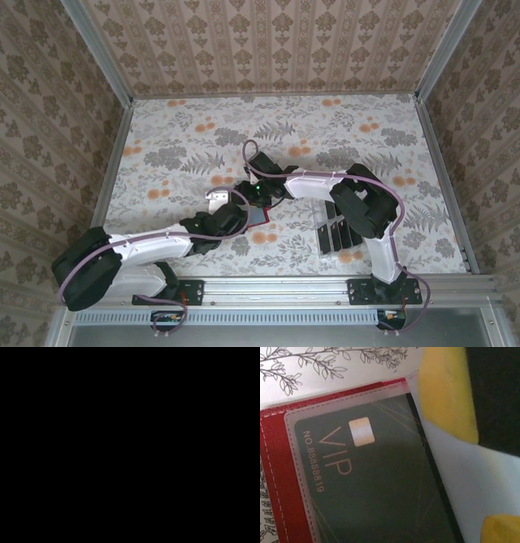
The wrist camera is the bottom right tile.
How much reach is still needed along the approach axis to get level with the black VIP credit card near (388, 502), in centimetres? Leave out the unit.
2.4

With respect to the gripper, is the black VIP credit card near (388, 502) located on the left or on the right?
right

